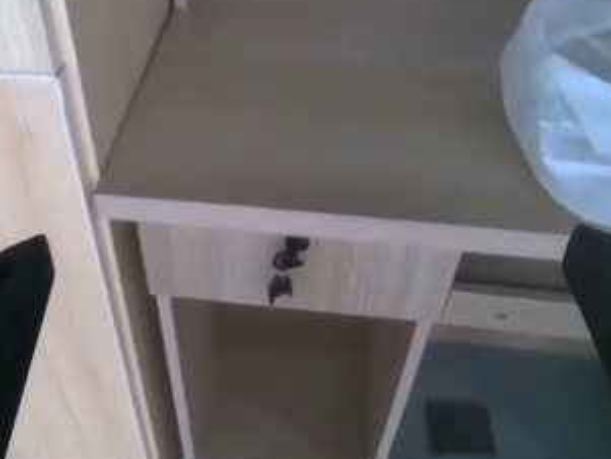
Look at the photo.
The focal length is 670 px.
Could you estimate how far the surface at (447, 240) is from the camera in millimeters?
519
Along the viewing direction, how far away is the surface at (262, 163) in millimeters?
544
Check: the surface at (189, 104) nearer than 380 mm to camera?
No
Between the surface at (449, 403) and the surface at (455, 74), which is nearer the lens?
surface at (455, 74)
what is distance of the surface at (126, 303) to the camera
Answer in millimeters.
605
